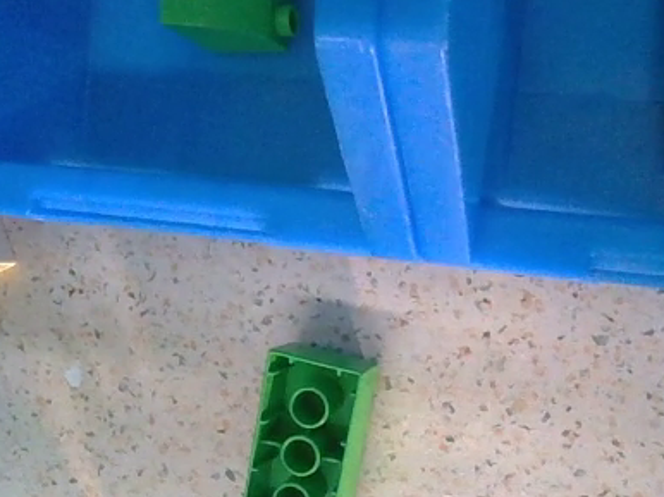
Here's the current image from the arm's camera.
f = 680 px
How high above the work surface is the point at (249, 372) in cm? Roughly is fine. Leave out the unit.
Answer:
0
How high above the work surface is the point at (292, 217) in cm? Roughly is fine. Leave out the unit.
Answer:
6
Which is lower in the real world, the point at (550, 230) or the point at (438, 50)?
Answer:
point at (550, 230)
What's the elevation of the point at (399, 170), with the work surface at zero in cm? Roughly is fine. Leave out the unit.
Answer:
9
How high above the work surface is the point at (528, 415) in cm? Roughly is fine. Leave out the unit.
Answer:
0
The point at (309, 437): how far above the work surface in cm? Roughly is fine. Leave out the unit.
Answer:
2
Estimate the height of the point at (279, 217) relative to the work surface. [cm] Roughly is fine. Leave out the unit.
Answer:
6
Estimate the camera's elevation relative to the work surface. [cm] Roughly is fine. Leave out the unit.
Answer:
22
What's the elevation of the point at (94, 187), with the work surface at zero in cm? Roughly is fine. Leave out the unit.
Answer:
6
